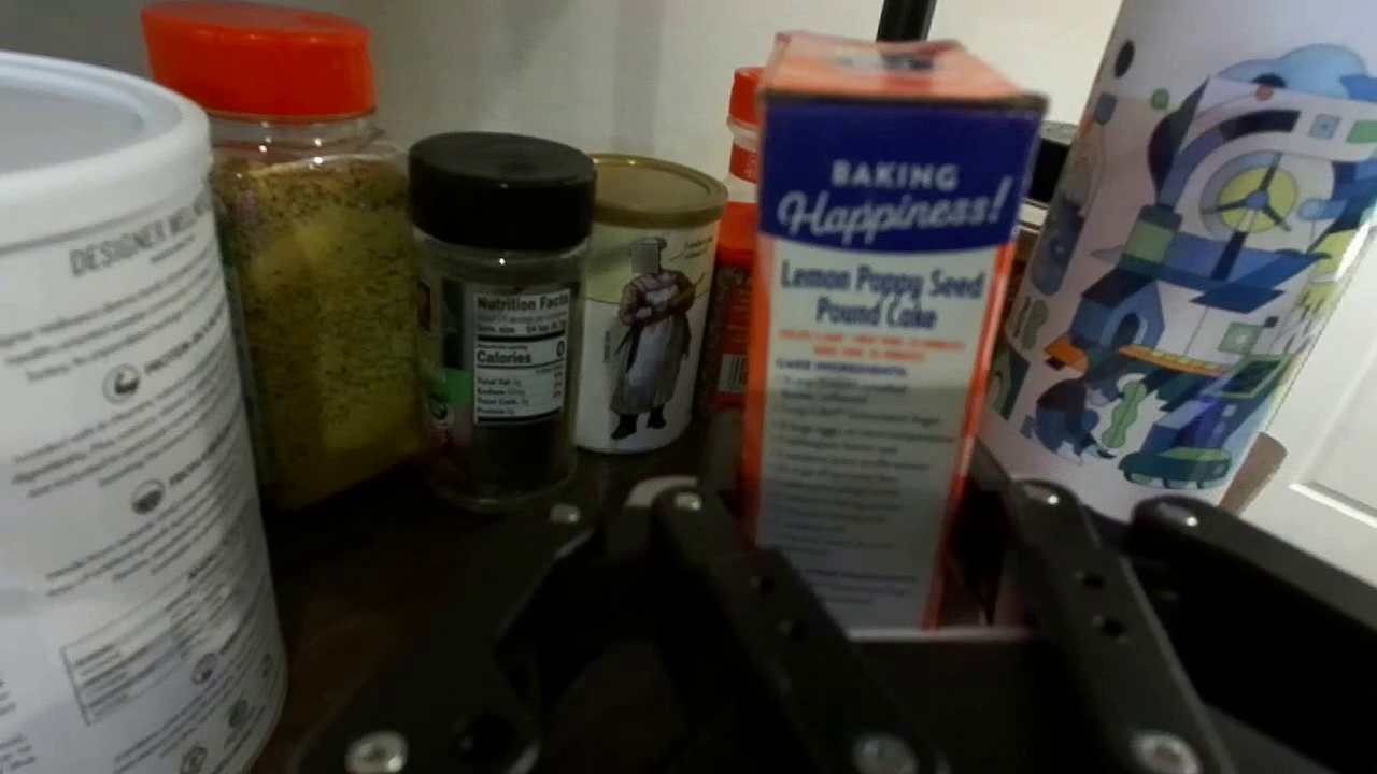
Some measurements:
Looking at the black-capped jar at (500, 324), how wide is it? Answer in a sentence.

My estimate is 50 millimetres.

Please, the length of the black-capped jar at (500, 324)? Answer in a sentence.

It's about 123 millimetres long.

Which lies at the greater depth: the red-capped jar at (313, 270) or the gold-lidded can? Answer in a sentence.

The gold-lidded can sits farther back.

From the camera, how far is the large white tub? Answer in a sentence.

I'd say 124 millimetres.

